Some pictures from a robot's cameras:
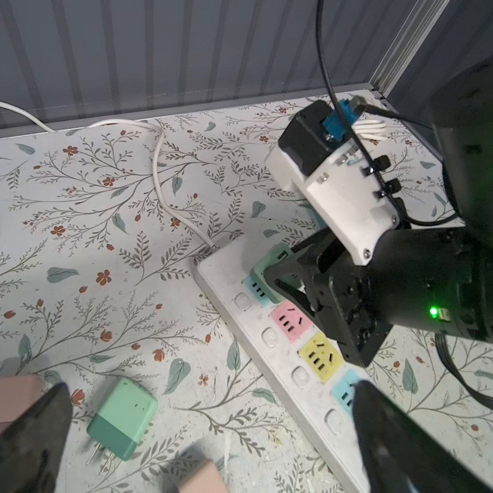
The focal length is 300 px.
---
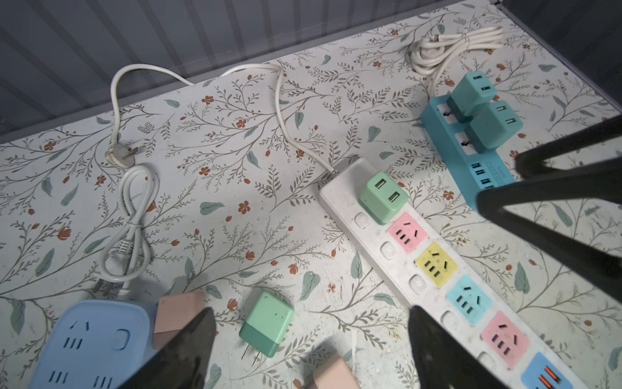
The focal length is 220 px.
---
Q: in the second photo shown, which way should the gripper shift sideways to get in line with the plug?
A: Right
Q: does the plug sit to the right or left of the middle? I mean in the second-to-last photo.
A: Left
